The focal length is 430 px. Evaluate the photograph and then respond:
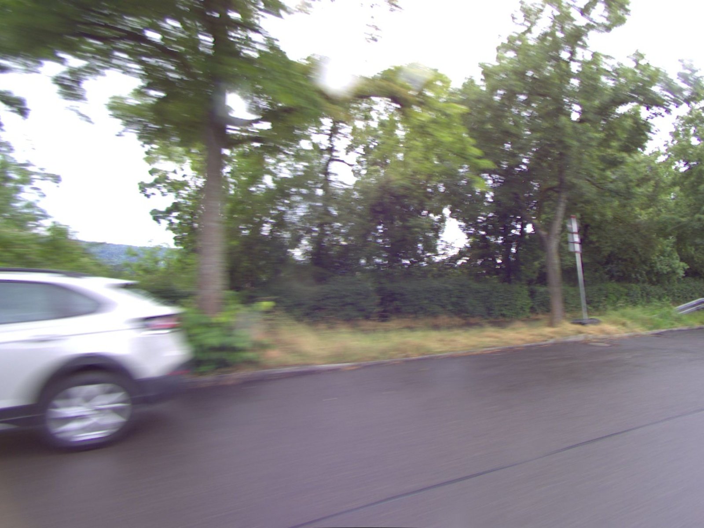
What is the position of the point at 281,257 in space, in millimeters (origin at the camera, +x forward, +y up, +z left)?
(11824, 170, 1891)

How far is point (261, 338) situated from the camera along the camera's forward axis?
682cm

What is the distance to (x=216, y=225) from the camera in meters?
7.00

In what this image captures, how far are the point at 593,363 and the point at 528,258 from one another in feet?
30.6

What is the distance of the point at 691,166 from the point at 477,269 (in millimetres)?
7953

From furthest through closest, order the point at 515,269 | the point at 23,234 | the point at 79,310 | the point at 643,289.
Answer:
the point at 643,289 → the point at 515,269 → the point at 23,234 → the point at 79,310

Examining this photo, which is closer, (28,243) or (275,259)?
(275,259)

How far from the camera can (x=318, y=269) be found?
42.3 feet

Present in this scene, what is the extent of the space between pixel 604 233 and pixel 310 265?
11.8 m

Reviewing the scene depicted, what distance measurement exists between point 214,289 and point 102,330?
310 centimetres

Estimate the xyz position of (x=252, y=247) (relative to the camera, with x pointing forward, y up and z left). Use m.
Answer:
(11.08, 0.41, 2.51)

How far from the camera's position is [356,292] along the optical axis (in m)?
12.3

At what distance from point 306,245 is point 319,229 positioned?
1.97 metres

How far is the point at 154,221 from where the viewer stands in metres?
20.4

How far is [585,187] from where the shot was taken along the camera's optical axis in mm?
10930

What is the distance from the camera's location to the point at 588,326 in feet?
35.0

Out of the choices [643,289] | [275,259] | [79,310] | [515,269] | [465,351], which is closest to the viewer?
[79,310]

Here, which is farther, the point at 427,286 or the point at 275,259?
the point at 427,286

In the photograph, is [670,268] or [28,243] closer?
[28,243]

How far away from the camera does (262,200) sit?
1103cm

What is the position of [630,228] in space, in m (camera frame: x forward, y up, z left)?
(16.38, 1.31, -10.80)

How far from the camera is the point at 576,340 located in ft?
31.9

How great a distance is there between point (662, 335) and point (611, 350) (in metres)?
3.42
